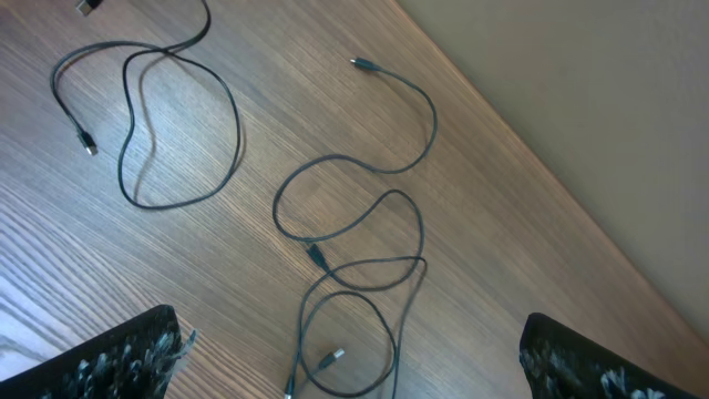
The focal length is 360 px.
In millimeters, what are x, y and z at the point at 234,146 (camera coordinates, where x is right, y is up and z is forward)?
(-147, 65, 437)

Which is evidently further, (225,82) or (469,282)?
(469,282)

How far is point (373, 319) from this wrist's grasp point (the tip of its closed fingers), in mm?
399

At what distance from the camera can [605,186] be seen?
1.842 ft

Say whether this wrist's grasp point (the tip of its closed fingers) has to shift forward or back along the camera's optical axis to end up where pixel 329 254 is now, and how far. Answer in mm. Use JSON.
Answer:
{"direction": "forward", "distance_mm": 368}

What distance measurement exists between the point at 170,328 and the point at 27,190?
0.41 meters

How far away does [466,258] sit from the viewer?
1.730ft

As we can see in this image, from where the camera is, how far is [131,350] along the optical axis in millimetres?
75

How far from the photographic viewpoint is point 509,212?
0.56m

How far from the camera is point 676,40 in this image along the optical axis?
0.36 meters

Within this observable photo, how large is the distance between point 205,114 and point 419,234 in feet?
1.04

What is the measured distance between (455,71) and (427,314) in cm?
36.3

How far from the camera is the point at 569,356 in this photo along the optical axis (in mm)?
75

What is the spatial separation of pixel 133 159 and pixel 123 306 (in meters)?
0.16

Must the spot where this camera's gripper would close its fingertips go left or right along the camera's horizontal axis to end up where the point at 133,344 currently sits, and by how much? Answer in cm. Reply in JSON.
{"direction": "left", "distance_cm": 4.6}

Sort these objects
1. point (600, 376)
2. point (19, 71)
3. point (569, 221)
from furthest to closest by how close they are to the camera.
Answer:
point (569, 221)
point (19, 71)
point (600, 376)

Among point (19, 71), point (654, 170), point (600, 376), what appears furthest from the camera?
point (654, 170)

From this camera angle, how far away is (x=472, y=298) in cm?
52.4

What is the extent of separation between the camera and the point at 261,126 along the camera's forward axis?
1.476 feet

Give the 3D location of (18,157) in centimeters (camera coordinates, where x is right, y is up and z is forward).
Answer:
(-34.9, 4.4, 36.8)

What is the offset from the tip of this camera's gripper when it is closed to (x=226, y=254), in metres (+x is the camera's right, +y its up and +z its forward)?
(-0.151, -0.030, 0.329)

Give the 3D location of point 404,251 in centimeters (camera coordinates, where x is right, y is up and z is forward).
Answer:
(6.8, -7.0, 49.7)

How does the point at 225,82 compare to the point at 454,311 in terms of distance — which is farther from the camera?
the point at 454,311

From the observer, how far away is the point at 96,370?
0.07m

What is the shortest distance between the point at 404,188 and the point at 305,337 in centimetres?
23.5

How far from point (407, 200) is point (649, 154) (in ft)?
1.06

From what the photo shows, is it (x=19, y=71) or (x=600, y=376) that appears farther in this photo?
(x=19, y=71)
